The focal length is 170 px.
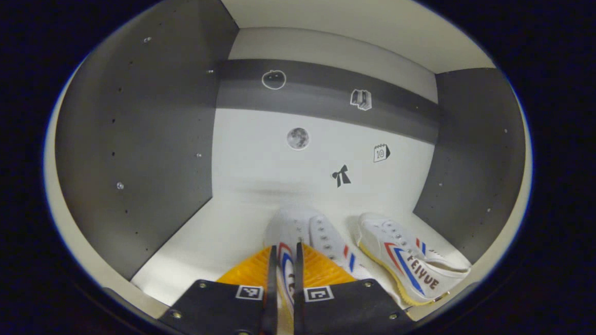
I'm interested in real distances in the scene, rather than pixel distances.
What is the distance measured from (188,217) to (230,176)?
12.8cm

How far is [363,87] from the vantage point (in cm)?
27.4

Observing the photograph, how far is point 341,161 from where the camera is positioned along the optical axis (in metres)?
0.32

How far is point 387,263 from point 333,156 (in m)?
0.23

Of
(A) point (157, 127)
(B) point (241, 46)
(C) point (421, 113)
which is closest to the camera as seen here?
(A) point (157, 127)

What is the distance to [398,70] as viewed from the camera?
0.26 meters

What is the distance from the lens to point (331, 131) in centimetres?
29.7

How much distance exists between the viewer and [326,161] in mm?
318

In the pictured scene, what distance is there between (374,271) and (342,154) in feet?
0.80

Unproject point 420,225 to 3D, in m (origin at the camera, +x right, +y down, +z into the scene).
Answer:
(0.298, 0.159, 0.292)

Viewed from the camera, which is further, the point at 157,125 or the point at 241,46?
the point at 241,46

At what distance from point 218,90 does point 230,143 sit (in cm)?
12.5

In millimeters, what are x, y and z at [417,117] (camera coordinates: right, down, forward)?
(294, -135, 306)

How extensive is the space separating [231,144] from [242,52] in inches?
8.61

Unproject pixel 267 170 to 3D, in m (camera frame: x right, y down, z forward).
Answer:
(-0.059, 0.006, 0.316)

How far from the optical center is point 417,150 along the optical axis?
0.32m

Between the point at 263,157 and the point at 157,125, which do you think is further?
the point at 263,157

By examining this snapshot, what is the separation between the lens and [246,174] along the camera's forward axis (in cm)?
31.6

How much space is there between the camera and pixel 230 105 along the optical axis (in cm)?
27.2

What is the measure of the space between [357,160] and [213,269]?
329 millimetres

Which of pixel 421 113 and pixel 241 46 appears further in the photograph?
pixel 421 113

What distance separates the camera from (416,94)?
0.28m

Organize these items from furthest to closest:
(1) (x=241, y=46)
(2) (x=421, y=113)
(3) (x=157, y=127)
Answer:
(2) (x=421, y=113)
(1) (x=241, y=46)
(3) (x=157, y=127)
